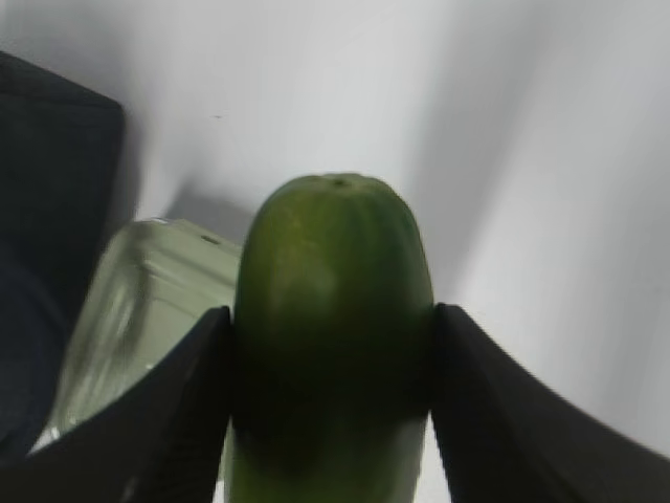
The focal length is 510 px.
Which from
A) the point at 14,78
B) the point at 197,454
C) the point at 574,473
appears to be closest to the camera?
the point at 574,473

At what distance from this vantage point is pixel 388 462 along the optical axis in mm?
104

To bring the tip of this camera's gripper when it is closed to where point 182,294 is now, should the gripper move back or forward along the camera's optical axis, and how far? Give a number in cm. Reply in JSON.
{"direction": "forward", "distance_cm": 14.4}

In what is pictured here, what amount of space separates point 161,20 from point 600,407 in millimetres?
349

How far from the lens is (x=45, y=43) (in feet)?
1.146

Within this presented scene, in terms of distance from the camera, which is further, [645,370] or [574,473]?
[645,370]

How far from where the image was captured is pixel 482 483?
8.4cm

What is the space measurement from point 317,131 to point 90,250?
158mm

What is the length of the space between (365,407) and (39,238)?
0.235 metres

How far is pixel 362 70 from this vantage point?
12.09 inches

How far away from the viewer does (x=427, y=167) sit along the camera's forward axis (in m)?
0.300

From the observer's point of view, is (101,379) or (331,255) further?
(101,379)

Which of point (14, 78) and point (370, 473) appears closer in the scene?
point (370, 473)

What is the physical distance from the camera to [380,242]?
3.84 inches

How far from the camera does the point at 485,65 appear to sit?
11.54 inches

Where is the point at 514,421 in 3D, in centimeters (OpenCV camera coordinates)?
(2.5, 2.7, 7.4)

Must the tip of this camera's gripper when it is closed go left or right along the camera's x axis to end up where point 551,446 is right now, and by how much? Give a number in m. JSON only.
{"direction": "right", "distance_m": 0.029}

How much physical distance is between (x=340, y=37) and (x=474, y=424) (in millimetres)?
269

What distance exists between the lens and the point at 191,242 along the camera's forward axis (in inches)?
10.49

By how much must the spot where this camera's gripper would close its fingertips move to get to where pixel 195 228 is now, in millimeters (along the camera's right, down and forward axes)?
(-75, -27, 156)

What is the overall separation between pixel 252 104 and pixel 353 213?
24.6cm

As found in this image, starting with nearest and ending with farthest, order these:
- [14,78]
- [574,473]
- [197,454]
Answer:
[574,473]
[197,454]
[14,78]

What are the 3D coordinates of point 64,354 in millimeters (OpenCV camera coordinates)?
(-163, 73, 309)

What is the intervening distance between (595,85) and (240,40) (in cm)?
20.9

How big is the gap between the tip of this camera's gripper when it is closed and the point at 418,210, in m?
0.191

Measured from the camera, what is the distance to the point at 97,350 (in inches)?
10.76

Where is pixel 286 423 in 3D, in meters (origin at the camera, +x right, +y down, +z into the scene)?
(-0.010, 0.037, 0.100)
